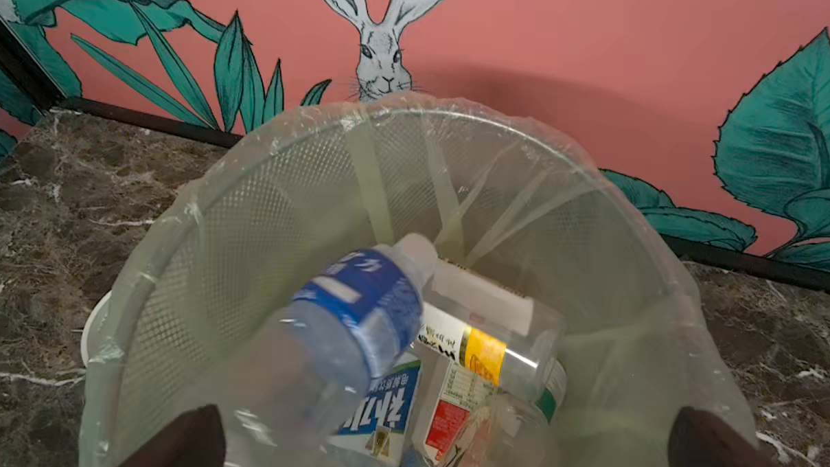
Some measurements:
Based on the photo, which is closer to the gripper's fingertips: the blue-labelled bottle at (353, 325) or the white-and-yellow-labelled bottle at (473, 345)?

blue-labelled bottle

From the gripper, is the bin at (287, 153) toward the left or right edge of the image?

left

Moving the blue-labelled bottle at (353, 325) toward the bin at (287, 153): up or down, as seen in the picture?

up

